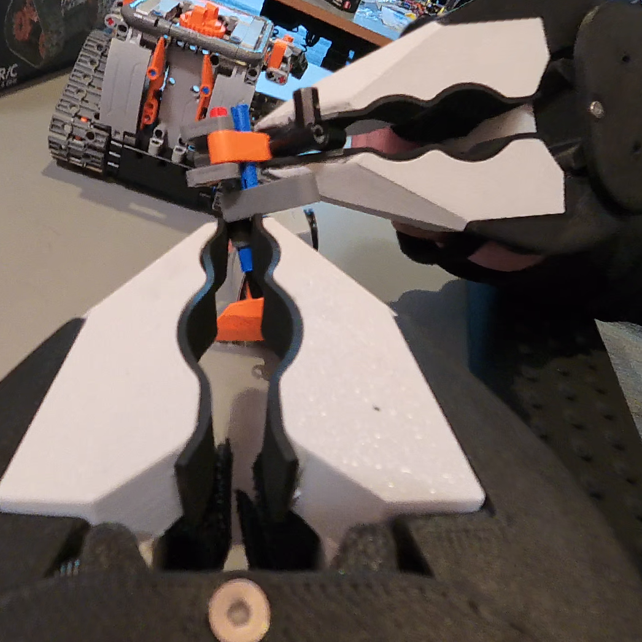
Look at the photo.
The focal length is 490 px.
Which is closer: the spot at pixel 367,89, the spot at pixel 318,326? spot at pixel 318,326
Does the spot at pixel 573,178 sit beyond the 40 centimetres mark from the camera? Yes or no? no
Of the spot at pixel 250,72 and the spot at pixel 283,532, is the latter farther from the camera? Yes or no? no
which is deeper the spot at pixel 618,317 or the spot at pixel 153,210 spot at pixel 618,317
